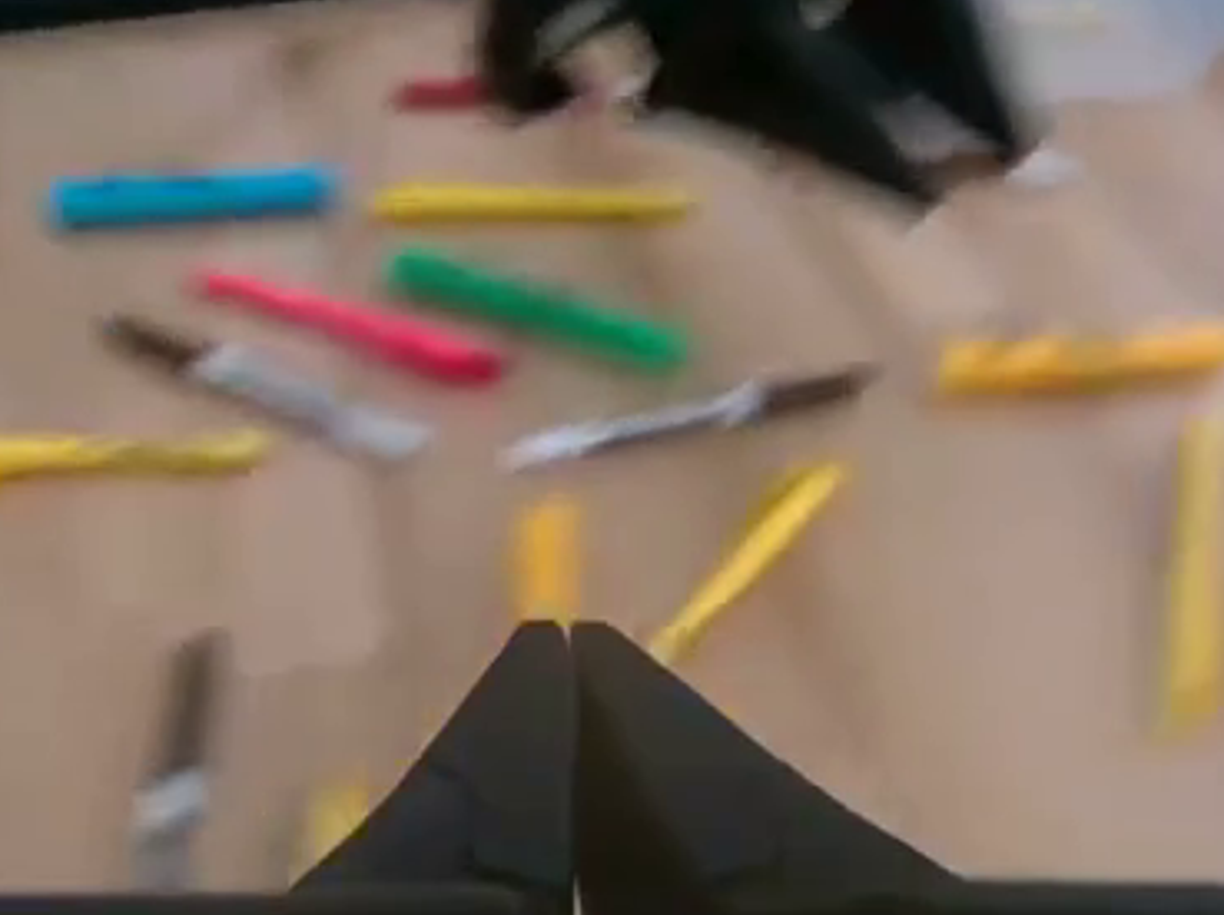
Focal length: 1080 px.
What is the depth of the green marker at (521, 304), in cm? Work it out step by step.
Actual size ≈ 12.2 cm
Endpoints: (389, 266), (688, 354)
Apparent size = √((688 - 389)² + (354 - 266)²) = 312 px
Depth = focal length × actual size / apparent size = 1080 × 12.2 / 312 = 42.2 cm
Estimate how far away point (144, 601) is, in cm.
34.6
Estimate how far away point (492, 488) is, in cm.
37.6
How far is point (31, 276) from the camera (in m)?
0.442
